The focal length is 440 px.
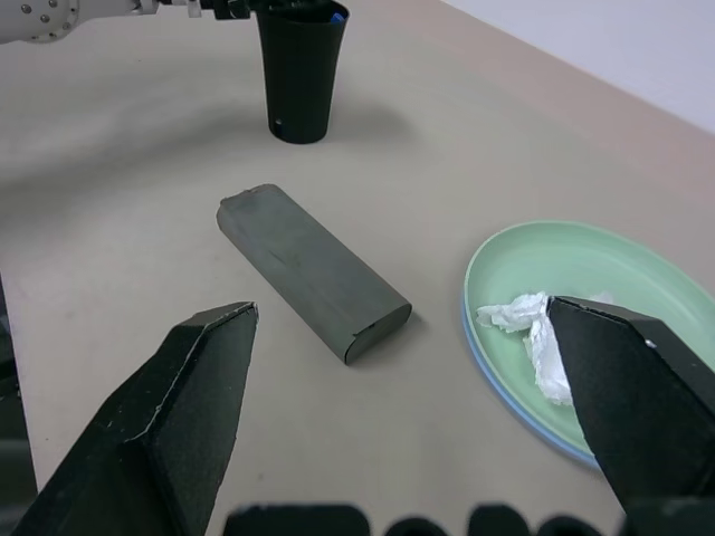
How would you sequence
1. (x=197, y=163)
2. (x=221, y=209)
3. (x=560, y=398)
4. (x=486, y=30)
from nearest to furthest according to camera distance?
(x=560, y=398)
(x=221, y=209)
(x=197, y=163)
(x=486, y=30)

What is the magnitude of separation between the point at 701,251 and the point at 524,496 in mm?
307

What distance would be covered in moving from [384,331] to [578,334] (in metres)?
0.179

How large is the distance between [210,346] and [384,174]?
345mm

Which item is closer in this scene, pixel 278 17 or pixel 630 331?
pixel 630 331

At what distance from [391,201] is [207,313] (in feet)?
0.988

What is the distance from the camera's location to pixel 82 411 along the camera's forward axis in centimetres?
22.7

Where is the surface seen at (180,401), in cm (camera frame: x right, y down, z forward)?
(-2.5, 2.0, 6.5)

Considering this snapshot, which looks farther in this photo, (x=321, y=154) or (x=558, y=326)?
(x=321, y=154)

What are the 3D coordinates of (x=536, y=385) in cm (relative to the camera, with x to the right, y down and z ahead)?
(10.9, 6.9, 25.7)

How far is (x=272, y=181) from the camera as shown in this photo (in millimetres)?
376

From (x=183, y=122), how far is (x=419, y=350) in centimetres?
31.8

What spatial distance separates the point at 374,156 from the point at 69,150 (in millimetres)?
270

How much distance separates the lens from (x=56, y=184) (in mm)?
345

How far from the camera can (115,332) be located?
0.261 meters

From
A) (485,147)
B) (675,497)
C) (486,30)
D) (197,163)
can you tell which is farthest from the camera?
(486,30)

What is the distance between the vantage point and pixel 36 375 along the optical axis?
0.776 feet

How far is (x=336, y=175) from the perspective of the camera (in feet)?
1.285

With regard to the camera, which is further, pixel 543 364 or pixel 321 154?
pixel 321 154

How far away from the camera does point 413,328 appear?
28.5 centimetres

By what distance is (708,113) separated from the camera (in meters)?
0.564

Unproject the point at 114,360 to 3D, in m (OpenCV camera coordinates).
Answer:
(-0.135, 0.052, 0.249)

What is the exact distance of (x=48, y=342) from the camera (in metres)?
0.251
